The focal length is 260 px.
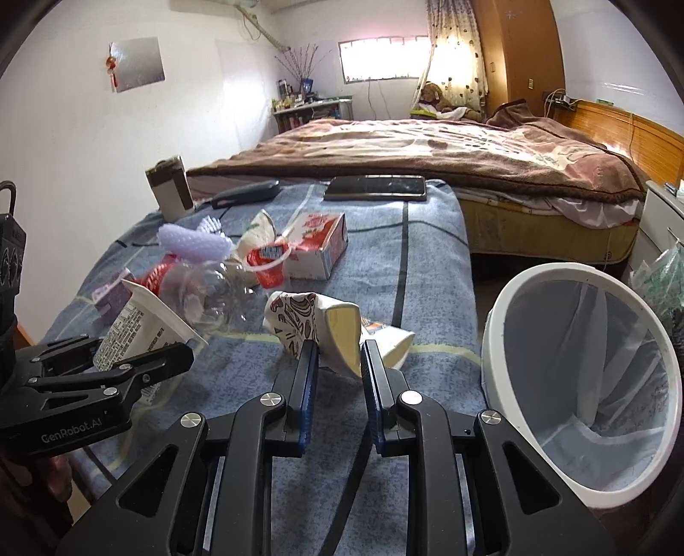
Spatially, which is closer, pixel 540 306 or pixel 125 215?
pixel 540 306

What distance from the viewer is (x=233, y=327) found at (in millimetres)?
212

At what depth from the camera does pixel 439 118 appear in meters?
1.919

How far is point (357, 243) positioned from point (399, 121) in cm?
183.5

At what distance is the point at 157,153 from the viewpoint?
46.28 inches

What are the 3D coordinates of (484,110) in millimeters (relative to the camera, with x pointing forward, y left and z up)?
(1876, -1478, 1717)

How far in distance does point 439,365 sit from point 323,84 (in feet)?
10.032

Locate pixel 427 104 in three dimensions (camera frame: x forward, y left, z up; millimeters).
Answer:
(2001, -888, 1730)

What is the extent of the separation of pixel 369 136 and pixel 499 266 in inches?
33.70

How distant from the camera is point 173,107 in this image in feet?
3.861

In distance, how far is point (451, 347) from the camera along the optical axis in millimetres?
160

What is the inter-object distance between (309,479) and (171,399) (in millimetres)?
121

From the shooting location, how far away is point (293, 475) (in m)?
0.113

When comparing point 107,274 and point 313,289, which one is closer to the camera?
point 313,289

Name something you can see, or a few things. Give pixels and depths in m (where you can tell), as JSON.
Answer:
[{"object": "white lined bin", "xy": [586, 406]}, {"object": "crumpled patterned paper cup", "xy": [316, 324], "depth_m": 0.121}]

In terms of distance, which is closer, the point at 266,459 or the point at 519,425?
the point at 266,459

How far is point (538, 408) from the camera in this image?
20.6 cm

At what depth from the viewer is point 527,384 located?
0.226 m
